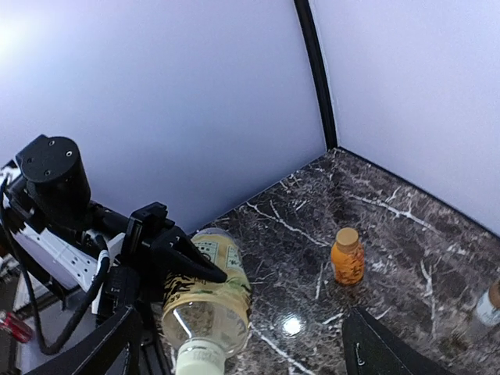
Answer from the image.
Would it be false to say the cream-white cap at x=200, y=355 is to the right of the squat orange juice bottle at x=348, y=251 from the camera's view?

Yes

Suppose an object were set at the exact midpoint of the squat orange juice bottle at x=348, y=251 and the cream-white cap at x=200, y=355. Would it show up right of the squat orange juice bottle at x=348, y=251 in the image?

No

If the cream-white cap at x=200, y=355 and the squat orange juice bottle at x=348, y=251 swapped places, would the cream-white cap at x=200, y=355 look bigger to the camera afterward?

No

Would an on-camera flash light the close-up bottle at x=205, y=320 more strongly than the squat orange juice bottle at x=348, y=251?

Yes

